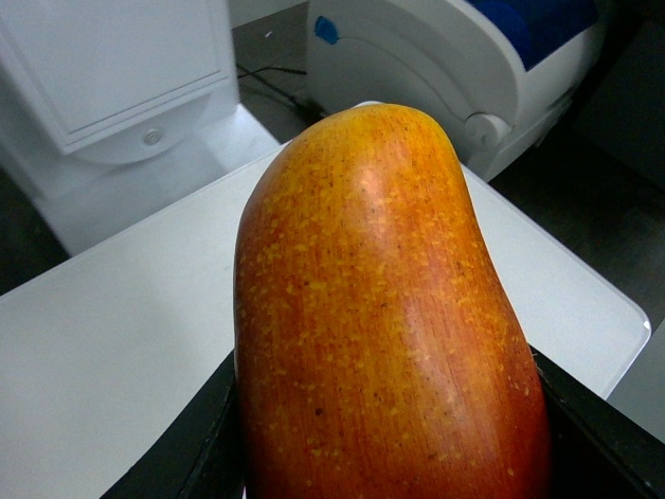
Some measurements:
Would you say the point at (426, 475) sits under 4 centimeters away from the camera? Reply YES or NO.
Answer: NO
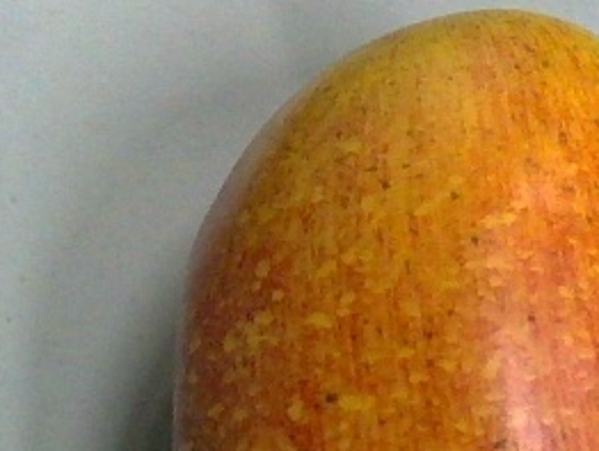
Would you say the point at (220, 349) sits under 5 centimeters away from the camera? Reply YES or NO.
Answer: NO
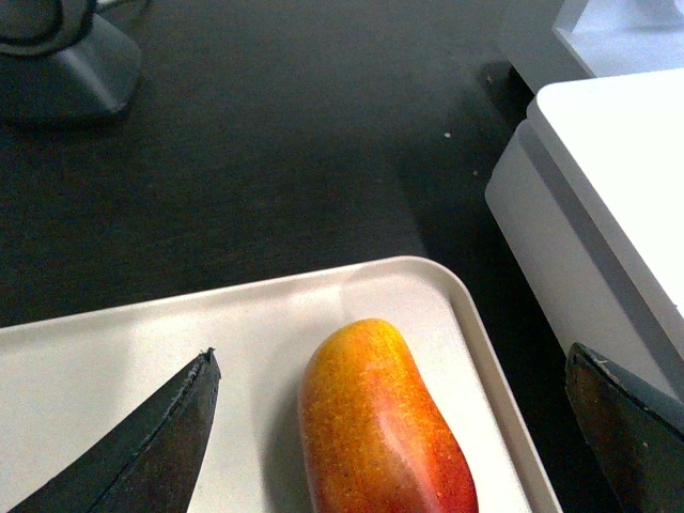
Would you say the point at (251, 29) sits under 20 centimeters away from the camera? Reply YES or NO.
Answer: NO
